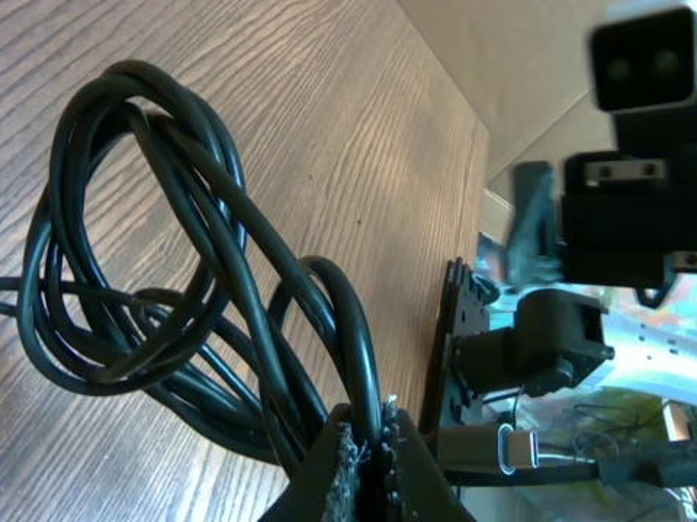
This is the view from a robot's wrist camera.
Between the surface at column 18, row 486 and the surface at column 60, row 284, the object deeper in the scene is the surface at column 18, row 486.
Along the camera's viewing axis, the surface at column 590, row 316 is 16.4 inches out.
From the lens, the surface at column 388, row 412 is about 3.4 inches away.
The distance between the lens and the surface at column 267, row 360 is 3.8 inches.
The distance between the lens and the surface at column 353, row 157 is 21.3 inches.
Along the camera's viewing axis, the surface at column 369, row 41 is 26.4 inches out.
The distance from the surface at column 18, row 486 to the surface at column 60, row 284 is 5.5 inches.
